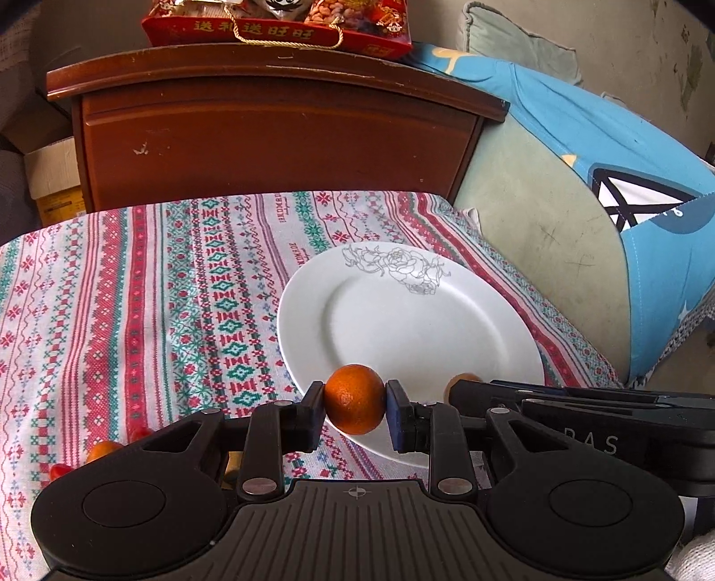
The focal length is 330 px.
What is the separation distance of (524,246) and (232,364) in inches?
13.09

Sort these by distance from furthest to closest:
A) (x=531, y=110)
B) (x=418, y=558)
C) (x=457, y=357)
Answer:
1. (x=531, y=110)
2. (x=457, y=357)
3. (x=418, y=558)

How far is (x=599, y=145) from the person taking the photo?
9.26 inches

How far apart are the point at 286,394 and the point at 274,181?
0.230 meters

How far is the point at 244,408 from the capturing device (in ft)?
0.584

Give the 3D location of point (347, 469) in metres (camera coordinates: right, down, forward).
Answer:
(-0.006, 0.086, 0.164)

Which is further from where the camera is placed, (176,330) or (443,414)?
(176,330)

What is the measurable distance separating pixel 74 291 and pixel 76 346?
0.060 meters

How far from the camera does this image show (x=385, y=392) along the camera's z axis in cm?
14.3

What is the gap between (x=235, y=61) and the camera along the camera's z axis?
0.675 ft

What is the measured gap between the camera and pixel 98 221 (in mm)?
230

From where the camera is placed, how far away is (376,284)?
0.905ft

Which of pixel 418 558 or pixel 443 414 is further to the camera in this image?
pixel 443 414

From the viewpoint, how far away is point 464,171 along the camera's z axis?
41.0 centimetres

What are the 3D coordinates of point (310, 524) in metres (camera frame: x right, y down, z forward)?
(-0.009, 0.038, 0.050)

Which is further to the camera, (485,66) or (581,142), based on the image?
(485,66)

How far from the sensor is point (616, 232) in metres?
0.242

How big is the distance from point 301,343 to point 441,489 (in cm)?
15.6

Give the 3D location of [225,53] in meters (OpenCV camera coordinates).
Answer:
(-0.109, -0.209, 0.197)

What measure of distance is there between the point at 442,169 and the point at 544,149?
0.136 metres

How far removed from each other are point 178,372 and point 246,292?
80 mm

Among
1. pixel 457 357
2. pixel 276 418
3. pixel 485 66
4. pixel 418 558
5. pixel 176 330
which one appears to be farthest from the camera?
pixel 485 66

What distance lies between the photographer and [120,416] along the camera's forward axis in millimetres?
150
